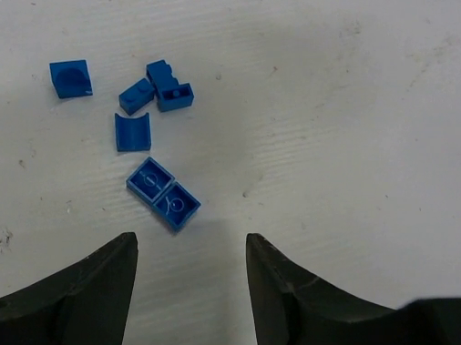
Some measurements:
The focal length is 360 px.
Prompt: Is more or less of the blue brick at (149, 178) found on the photo's left half than on its right half?
(A) more (B) less
Response: (A) more

Prompt: If you convert top-origin pixel y to y-up coordinates using y' = height - y, which has the smaller y', the small blue lego at (139, 94) or the blue brick at (149, 178)?
(A) the small blue lego (B) the blue brick
Response: (B) the blue brick

